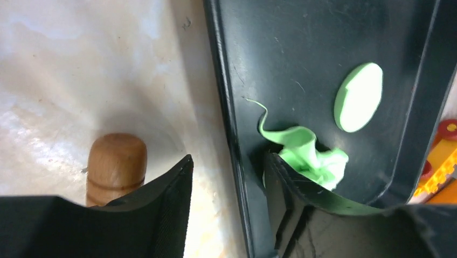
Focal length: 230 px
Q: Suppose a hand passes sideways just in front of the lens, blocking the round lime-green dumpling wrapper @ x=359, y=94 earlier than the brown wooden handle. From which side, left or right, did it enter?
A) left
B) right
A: B
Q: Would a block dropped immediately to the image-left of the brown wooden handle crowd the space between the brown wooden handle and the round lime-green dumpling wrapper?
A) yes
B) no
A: B
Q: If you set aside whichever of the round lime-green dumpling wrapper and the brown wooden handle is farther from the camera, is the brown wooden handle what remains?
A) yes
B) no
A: A
